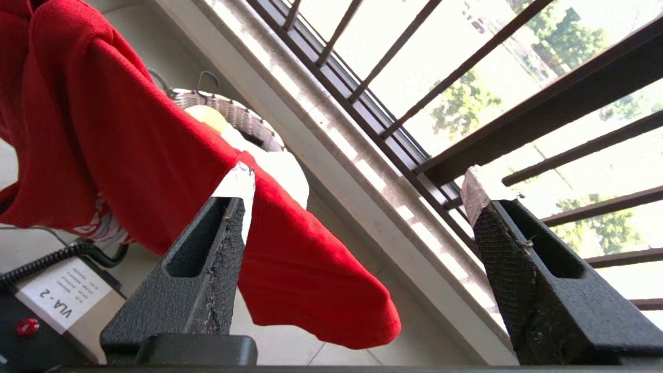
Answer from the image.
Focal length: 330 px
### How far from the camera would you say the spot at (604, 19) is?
I'd estimate 54.0 cm.

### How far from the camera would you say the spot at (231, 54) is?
I'd estimate 94.2 cm.

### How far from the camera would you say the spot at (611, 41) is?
I'd estimate 54.9 cm.

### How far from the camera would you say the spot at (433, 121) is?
I'd estimate 85.7 cm.

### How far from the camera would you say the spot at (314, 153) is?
I'd estimate 98.2 cm.

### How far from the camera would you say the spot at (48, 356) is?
I'd estimate 55.0 cm.

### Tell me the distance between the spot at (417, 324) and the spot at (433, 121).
Roughly 66.1 cm.

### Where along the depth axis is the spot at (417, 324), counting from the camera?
Estimated at 109.0 cm.

